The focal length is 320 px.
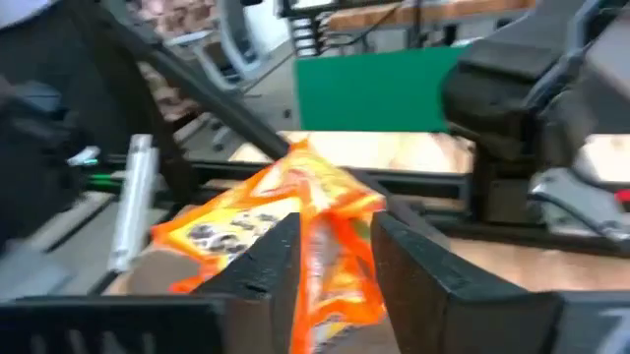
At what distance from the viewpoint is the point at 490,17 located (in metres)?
1.047

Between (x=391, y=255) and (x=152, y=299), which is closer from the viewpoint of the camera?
(x=152, y=299)

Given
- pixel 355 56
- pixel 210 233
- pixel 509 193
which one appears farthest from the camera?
pixel 355 56

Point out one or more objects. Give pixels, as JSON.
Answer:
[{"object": "orange packet", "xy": [317, 193]}]

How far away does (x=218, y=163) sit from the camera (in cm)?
44.2

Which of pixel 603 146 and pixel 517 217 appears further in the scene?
pixel 603 146

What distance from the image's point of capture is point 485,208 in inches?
10.54

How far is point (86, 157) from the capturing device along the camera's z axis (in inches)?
20.12

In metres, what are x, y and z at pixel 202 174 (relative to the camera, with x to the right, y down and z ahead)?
(-0.152, -0.006, 0.434)

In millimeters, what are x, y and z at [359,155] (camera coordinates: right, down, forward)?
(60, -31, 433)

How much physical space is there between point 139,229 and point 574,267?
0.417 m

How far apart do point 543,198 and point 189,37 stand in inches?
88.71

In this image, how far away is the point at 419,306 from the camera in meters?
0.073

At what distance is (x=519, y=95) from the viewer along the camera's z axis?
20.0 cm

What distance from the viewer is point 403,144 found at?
436 mm

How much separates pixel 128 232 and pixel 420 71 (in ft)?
3.273

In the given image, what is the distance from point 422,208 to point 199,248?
20.9cm

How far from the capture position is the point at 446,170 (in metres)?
0.373
